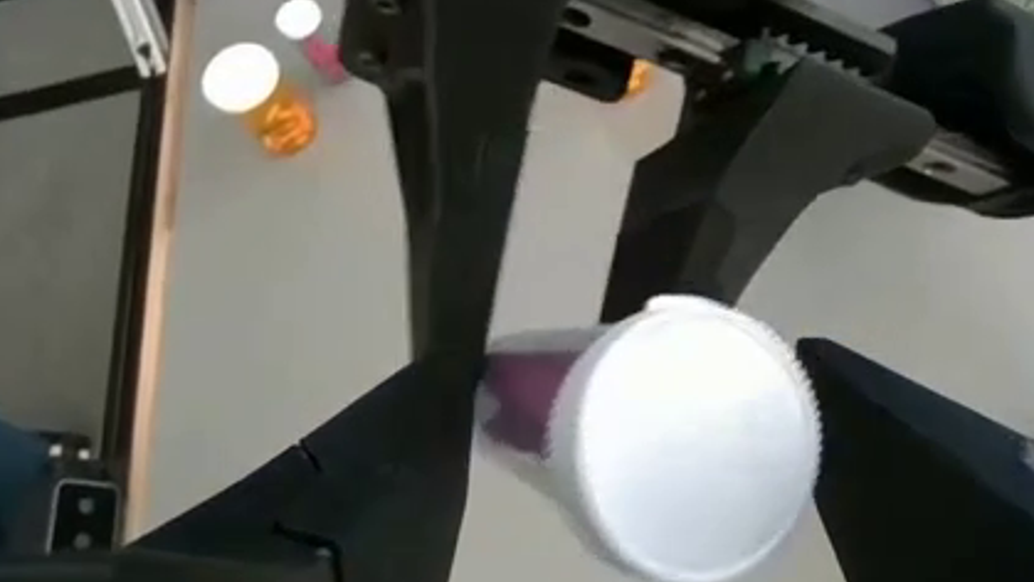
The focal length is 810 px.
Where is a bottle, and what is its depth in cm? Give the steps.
Location: (248, 90)
Endpoints: (216, 54), (305, 143)
Size in pixels = sqrt((305 - 216)^2 + (143 - 54)^2) = 126 px
Physical size: about 7.5 cm
Distance = focal length * physical size / size in pixels = 810 * 7.5 / 126 = 48.2 cm
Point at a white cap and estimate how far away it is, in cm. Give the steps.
Location: (687, 425)
Endpoints: (595, 534), (785, 344)
Size in pixels = sqrt((785 - 595)^2 + (534 - 344)^2) = 269 px
Physical size: about 2.7 cm
Distance = focal length * physical size / size in pixels = 810 * 2.7 / 269 = 8.1 cm
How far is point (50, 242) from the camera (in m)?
1.547
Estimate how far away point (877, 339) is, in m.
0.413
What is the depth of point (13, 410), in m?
1.419
